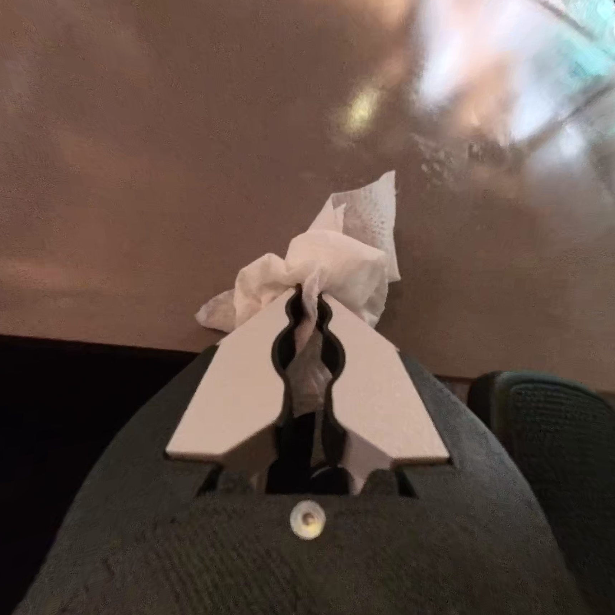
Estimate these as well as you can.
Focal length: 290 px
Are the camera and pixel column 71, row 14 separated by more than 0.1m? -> Yes
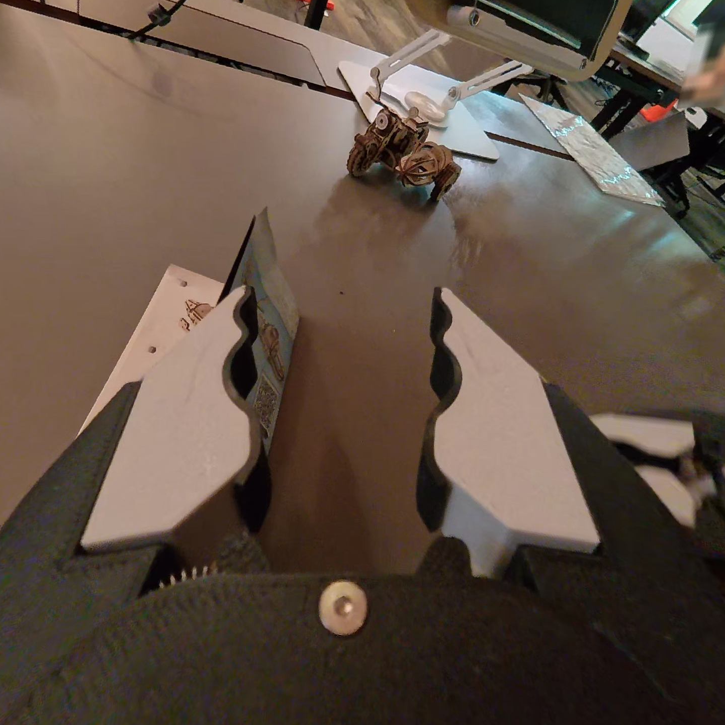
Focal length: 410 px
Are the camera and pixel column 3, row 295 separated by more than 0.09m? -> Yes
